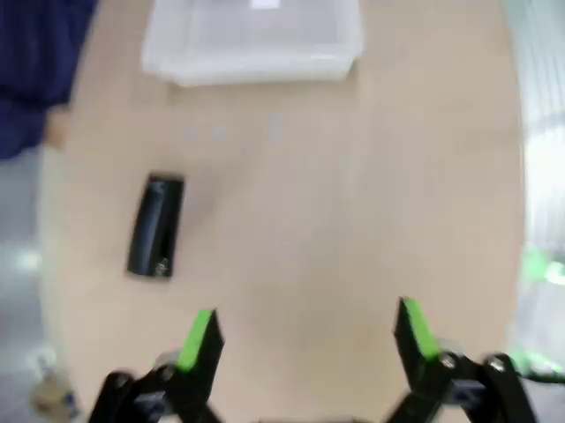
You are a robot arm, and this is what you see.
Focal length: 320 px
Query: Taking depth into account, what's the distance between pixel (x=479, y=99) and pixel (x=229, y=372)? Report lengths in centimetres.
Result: approximately 44.3 cm
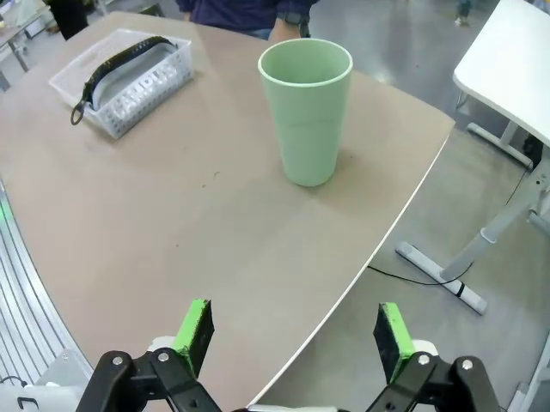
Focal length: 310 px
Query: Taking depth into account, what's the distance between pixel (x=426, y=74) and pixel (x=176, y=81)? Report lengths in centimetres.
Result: approximately 152.3 cm
